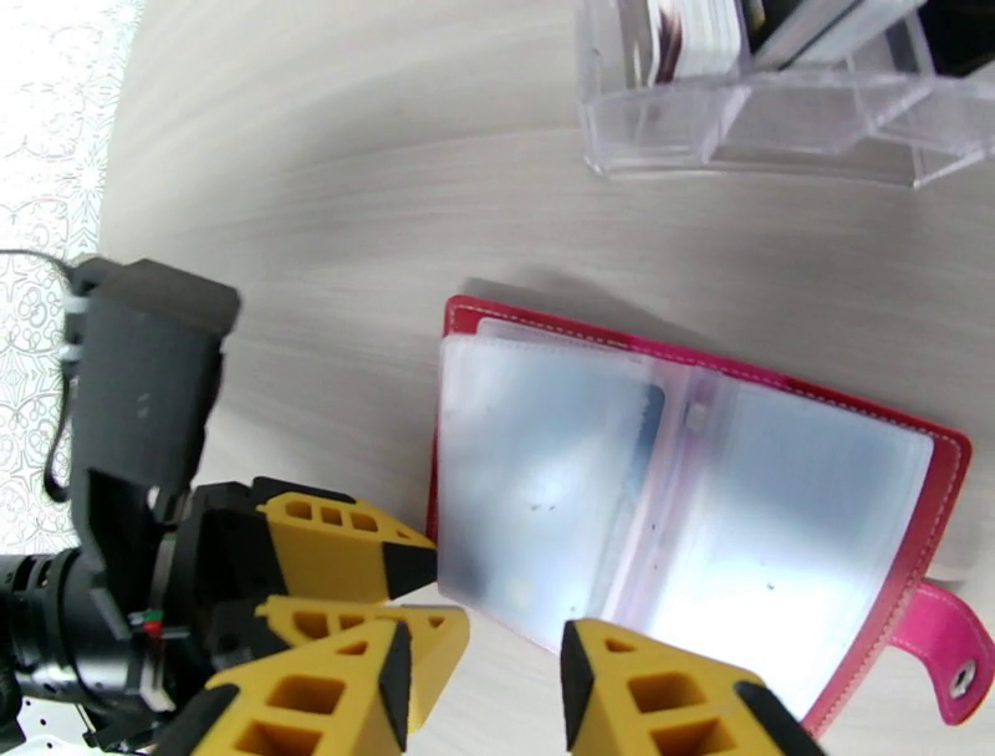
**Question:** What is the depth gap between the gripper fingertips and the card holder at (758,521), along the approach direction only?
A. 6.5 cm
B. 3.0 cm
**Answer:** B

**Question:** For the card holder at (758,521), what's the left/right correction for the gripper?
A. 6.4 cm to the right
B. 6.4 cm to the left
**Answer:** A

